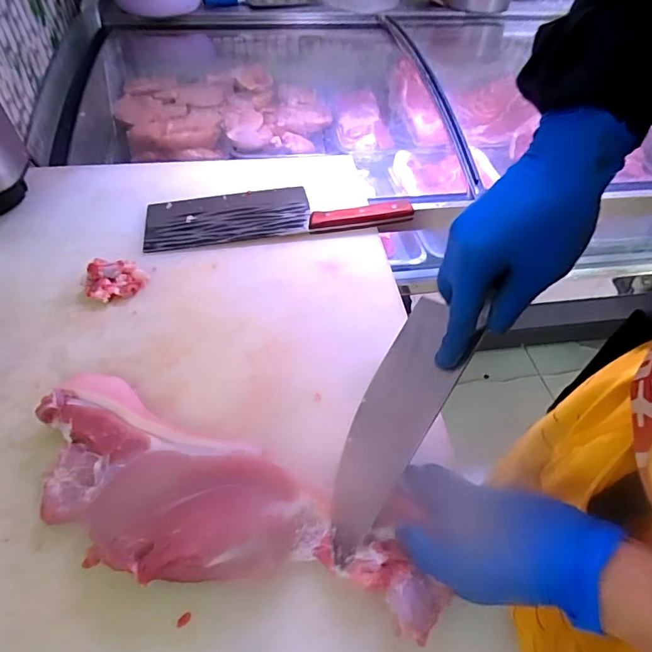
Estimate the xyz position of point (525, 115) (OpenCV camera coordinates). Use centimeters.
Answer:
(56.3, -59.4, 128.6)

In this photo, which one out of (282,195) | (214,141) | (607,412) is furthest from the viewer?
(214,141)

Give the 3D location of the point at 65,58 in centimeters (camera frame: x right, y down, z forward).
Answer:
(-60.3, -61.7, 105.4)

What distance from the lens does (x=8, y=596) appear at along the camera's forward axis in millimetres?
299

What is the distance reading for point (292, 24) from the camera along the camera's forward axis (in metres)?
1.198

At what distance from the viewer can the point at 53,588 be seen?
12.05 inches

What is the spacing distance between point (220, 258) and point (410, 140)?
0.872m

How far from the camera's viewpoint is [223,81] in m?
1.257

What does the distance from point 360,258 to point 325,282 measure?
2.36 inches

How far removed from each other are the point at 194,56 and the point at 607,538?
1348 millimetres

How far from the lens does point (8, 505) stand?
343 mm

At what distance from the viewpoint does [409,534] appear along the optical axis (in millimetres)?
311

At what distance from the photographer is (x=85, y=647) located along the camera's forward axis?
28.4 centimetres

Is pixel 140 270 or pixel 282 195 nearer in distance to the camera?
pixel 140 270

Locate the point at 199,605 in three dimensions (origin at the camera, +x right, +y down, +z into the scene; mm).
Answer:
(-84, 186, 303)

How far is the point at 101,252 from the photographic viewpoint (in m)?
0.535

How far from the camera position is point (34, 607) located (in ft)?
0.973

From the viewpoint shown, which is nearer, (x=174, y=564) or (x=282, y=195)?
(x=174, y=564)

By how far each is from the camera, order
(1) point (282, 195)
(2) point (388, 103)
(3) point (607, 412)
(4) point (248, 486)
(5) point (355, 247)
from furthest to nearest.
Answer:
(2) point (388, 103), (1) point (282, 195), (5) point (355, 247), (3) point (607, 412), (4) point (248, 486)

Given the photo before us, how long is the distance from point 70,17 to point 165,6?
0.788ft

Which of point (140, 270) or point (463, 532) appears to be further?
point (140, 270)

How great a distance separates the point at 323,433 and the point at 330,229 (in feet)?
0.895

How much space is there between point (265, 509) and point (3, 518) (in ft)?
0.657
